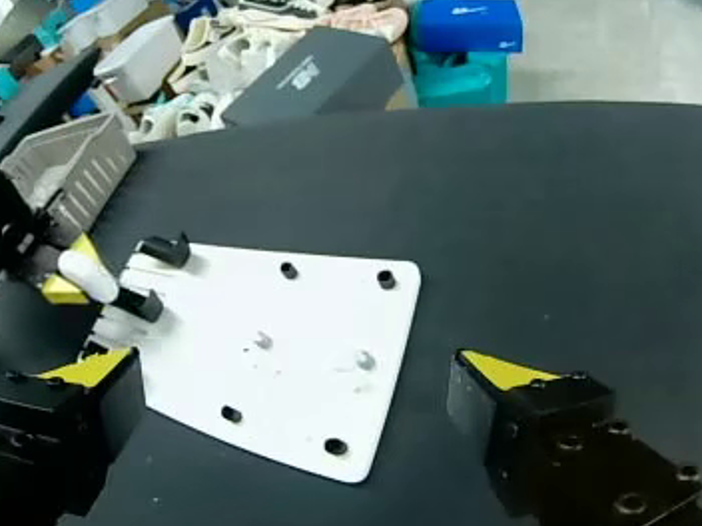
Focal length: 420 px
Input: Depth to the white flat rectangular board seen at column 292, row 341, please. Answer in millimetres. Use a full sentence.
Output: In this image, the depth of the white flat rectangular board seen at column 292, row 341 is roughly 300 millimetres.
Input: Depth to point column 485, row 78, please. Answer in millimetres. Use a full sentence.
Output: In this image, the depth of point column 485, row 78 is roughly 1086 millimetres.
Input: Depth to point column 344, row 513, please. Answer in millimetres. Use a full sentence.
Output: In this image, the depth of point column 344, row 513 is roughly 230 millimetres.
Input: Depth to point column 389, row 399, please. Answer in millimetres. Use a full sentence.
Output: In this image, the depth of point column 389, row 399 is roughly 259 millimetres.
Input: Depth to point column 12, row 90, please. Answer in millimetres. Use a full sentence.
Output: In this image, the depth of point column 12, row 90 is roughly 1464 millimetres.
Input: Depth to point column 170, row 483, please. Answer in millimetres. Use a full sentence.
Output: In this image, the depth of point column 170, row 483 is roughly 267 millimetres.
